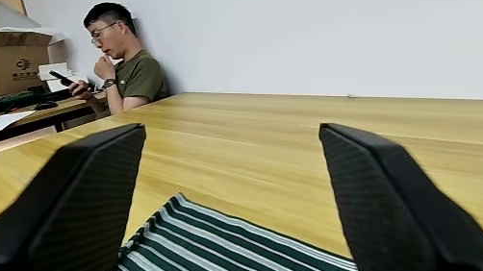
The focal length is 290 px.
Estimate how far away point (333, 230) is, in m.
0.33
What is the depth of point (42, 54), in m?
1.59
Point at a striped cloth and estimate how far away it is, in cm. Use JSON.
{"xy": [196, 260], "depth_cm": 31.4}
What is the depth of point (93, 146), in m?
0.07
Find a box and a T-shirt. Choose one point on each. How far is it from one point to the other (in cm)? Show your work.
Box: at (4, 65), depth ≈ 145.7 cm
T-shirt: at (140, 78), depth ≈ 115.3 cm
Gap in the image plane ≈ 78.3 cm
Depth gap = 145.7 - 115.3 = 30.4 cm
Straight-line distance = √(gap in the image plane² + depth gap²) = √(78.3² + 30.4²) = 84.0 cm
